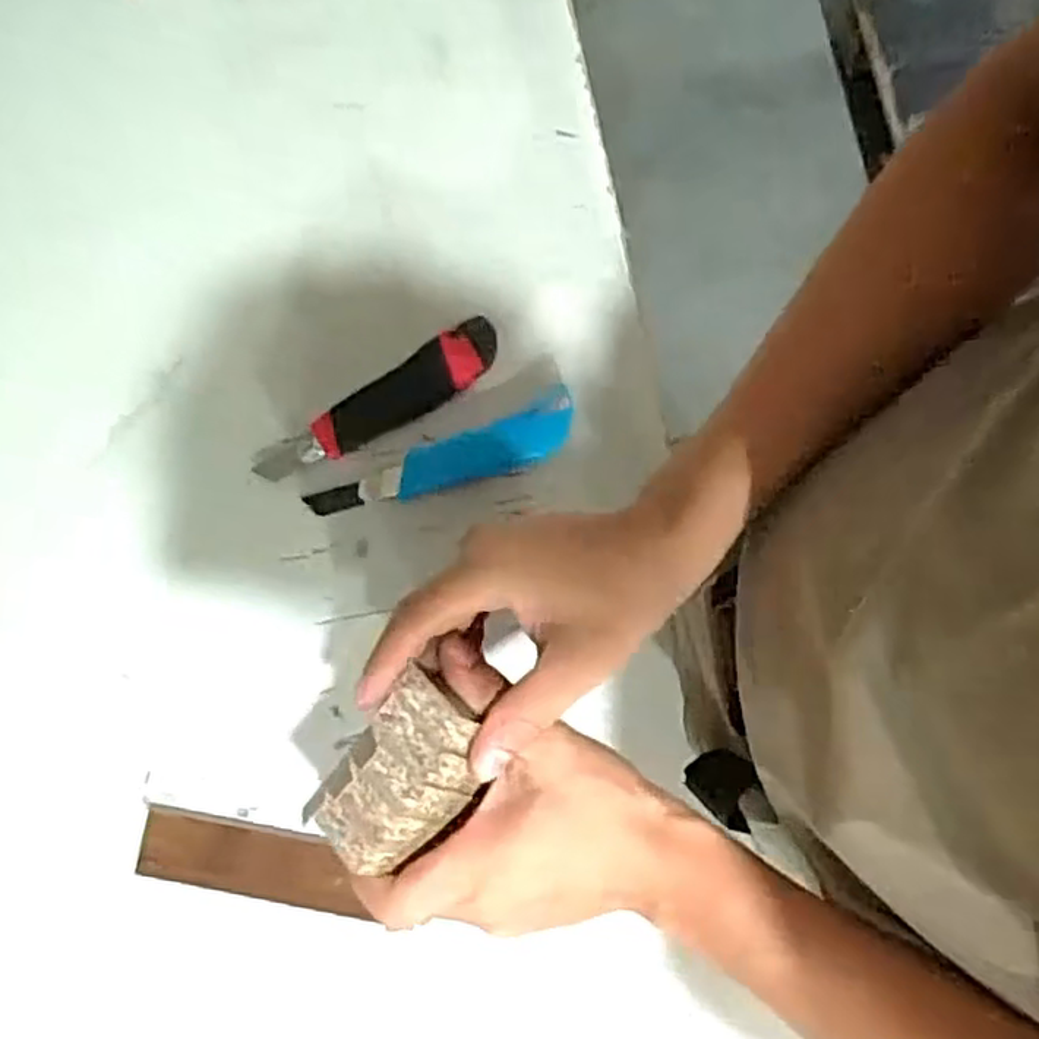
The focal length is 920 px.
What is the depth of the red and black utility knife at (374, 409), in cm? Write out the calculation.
Edge pixels: (267, 480), (496, 330)
True span across the view ≈ 18.2 cm
Apparent span = √((496 − 267)² + (480 − 330)²) = 274 px
Distance from the camera = focal length × true span / apparent span = 920 × 18.2 / 274 = 61.1 cm
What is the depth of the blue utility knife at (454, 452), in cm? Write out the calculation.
Edge pixels: (316, 515), (574, 408)
True span across the view ≈ 18.1 cm
Apparent span = √((574 − 316)² + (515 − 408)²) = 279 px
Distance from the camera = focal length × true span / apparent span = 920 × 18.1 / 279 = 59.7 cm
